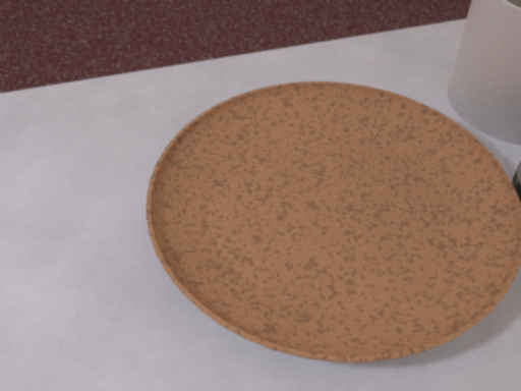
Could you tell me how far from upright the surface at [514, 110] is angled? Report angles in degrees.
2°

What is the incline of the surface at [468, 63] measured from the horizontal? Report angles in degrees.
89°

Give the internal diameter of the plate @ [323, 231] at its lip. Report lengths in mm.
192 mm

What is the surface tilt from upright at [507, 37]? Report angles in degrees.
1°

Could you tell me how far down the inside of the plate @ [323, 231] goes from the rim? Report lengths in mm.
15 mm

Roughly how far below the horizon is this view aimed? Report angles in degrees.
47°

